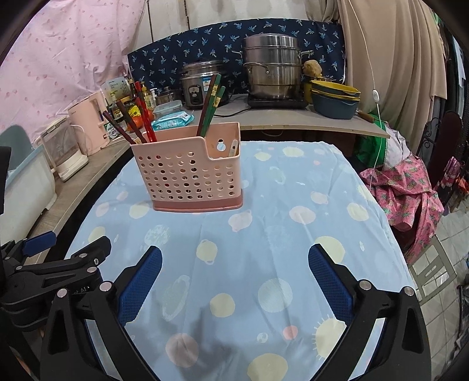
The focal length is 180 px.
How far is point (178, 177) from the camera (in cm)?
29.5
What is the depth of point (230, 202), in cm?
33.5
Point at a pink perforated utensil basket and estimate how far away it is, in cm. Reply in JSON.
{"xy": [188, 172], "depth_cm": 28.8}
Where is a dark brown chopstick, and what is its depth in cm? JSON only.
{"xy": [127, 118], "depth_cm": 21.3}
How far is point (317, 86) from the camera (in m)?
0.601
